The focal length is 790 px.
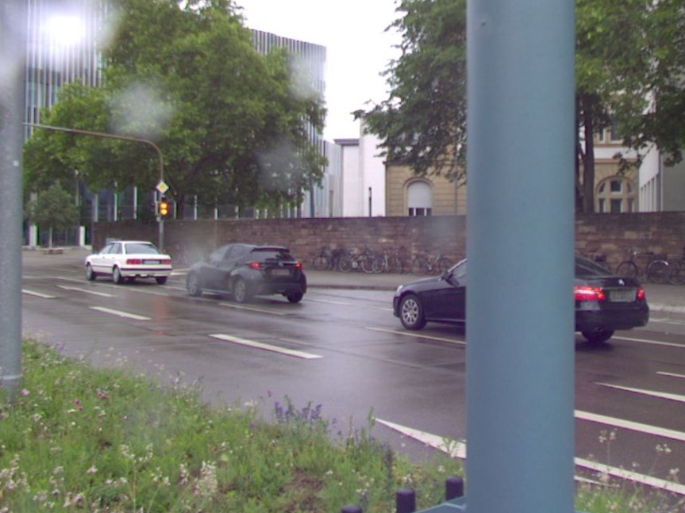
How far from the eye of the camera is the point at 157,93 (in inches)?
1609

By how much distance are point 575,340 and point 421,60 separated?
16103 millimetres

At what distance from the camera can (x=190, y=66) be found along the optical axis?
146 ft

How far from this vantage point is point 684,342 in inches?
532

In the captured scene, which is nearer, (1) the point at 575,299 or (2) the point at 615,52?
(1) the point at 575,299

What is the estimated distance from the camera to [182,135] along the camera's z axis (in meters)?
38.7

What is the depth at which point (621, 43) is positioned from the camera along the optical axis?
765 inches

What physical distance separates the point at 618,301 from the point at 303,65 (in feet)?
128

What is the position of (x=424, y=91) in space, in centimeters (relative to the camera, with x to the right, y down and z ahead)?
(267, -521, 2538)

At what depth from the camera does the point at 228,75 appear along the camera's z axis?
42.5 m

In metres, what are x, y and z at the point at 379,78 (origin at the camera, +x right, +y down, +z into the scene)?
(1.41, -6.65, 30.10)

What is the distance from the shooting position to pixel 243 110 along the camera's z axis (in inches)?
1596

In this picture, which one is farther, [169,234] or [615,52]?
[169,234]

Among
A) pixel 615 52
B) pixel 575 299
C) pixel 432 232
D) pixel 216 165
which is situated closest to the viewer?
pixel 575 299

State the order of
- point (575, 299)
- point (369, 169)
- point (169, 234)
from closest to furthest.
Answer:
1. point (575, 299)
2. point (169, 234)
3. point (369, 169)

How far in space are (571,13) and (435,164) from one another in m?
26.9

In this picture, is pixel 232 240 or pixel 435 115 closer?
pixel 435 115

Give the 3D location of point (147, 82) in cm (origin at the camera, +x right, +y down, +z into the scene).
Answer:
(-998, -870, 4097)

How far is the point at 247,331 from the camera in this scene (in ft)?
45.0

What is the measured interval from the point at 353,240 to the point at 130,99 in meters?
14.5

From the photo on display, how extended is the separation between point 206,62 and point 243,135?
4163 mm

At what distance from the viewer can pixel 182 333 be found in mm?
12936

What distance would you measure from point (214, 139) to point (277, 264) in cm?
2424
